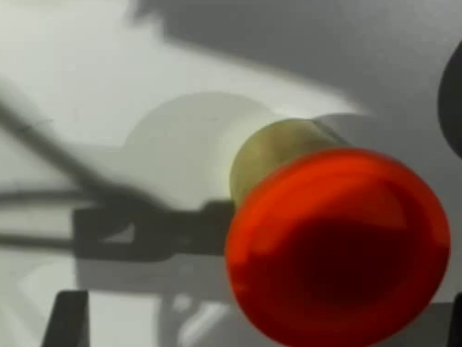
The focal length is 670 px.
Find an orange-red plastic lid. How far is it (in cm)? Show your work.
Location: (336, 253)
Opposite edges: (238, 300), (438, 200)
Span in the image = √((438 − 238)² + (300 − 200)²) = 224 px
Physical span ≈ 4.8 cm
Depth = focal length × physical span / span in the image = 670 × 4.8 / 224 = 14.4 cm
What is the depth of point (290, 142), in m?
0.17
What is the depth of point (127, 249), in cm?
21.7
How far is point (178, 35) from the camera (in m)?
0.19
